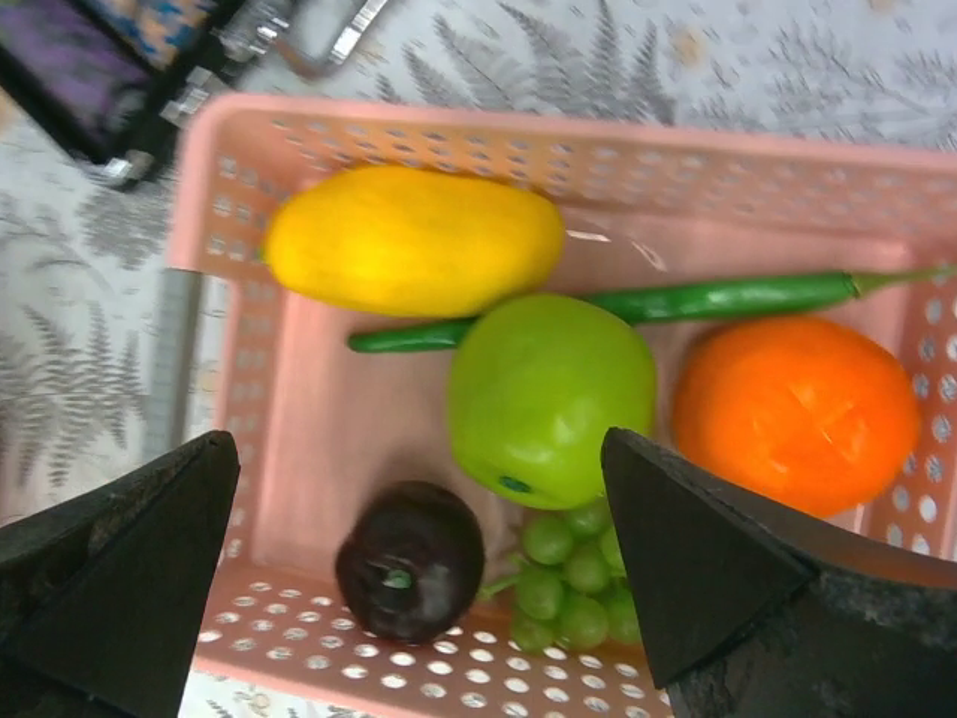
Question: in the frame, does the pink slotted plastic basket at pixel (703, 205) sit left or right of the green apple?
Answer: right

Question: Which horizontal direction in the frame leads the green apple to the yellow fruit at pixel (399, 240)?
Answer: left

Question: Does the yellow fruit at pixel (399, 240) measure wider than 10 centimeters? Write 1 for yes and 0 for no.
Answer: 0

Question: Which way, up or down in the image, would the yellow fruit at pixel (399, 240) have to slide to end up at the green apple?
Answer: down

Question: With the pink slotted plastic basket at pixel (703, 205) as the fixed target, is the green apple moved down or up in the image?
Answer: up

